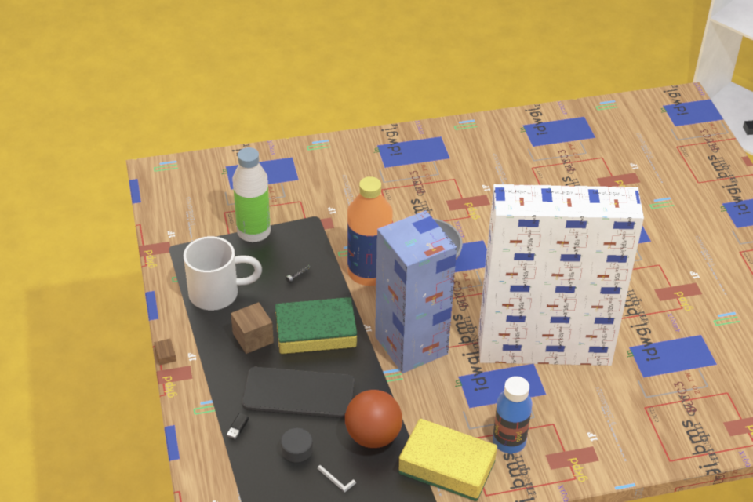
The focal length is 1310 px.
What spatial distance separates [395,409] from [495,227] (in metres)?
0.265

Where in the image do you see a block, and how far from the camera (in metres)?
(165,351), 1.785 metres

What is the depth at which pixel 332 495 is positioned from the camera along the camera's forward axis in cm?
164.1

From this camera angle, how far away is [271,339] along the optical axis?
71.27 inches

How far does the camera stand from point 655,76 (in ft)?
11.267

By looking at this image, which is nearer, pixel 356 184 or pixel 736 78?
pixel 356 184

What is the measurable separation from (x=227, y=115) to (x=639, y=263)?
5.251 ft

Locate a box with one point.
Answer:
[557,273]

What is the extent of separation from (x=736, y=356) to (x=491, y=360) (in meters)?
0.342

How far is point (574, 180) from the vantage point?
6.775 feet

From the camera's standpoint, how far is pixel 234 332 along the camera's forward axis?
1818 millimetres

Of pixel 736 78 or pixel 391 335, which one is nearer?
pixel 391 335

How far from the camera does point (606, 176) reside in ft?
6.800

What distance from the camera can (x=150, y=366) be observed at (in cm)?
271.4

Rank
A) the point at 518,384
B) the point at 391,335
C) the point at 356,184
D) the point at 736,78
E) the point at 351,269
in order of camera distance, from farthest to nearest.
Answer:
the point at 736,78, the point at 356,184, the point at 351,269, the point at 391,335, the point at 518,384

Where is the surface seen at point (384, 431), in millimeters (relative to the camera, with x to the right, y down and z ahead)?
(10, 228, 1648)

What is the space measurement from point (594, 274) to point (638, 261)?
0.293m

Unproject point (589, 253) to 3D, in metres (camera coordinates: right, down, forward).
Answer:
(0.268, 0.003, 1.644)

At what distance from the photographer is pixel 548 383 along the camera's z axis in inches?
69.84
